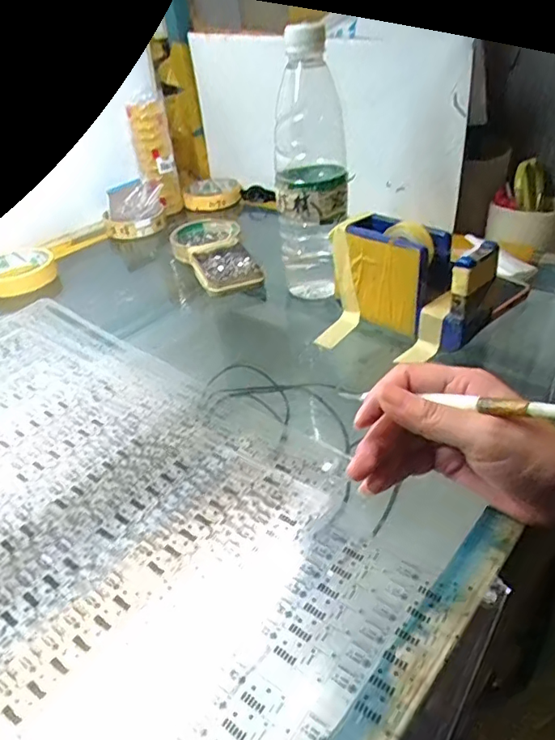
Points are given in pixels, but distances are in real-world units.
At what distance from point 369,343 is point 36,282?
0.42 metres

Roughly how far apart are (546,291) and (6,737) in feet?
2.00

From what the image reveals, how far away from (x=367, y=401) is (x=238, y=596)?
12.2 cm

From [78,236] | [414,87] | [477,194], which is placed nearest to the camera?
[414,87]

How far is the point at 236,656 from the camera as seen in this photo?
0.26 meters

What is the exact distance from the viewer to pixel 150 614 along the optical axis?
27.8cm

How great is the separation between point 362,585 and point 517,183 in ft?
1.70

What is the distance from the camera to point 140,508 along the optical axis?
0.34 meters

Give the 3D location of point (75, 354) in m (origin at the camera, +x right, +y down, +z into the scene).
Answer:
(-0.183, -0.014, 0.495)

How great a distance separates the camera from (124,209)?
74.6cm

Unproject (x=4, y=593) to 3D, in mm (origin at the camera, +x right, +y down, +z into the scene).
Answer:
(-148, 121, 296)

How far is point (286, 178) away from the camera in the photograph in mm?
482

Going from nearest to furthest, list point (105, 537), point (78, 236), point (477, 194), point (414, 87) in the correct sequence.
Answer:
point (105, 537) → point (414, 87) → point (477, 194) → point (78, 236)

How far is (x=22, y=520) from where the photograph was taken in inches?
13.33

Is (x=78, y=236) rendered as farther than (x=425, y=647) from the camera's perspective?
Yes

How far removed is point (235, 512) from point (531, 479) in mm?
164

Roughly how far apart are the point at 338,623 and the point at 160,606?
0.09 m

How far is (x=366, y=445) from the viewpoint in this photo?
304mm

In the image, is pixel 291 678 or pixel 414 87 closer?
pixel 291 678

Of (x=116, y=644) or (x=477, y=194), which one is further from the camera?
(x=477, y=194)

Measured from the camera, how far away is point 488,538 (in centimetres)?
30.3

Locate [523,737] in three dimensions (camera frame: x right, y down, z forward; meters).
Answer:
(0.415, 0.617, 0.919)

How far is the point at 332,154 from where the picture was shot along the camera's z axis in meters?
0.51
